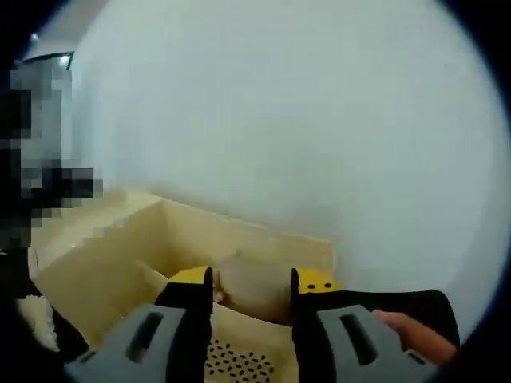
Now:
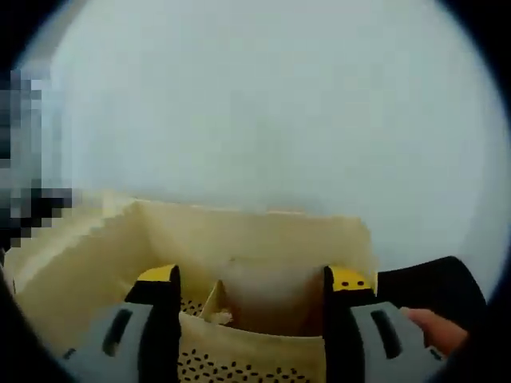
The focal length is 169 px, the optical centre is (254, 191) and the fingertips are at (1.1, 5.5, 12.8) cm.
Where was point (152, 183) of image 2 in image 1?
[169, 180]
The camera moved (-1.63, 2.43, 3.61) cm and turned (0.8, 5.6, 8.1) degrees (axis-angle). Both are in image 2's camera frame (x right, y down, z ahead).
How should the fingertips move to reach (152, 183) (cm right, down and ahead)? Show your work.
Match in image 1: (169, 180)
Lens distortion: too large to triangulate
Depth by eye ≈ 23.1 cm
Right of the camera ≈ -16.1 cm
Down from the camera ≈ -1.4 cm
From the fingertips = (right, down, depth) - fingertips = (-16.1, -1.4, 23.1) - (1.1, 5.5, 12.8) = (-17.2, -6.9, 10.3) cm
Is that point where the fingertips would close? no
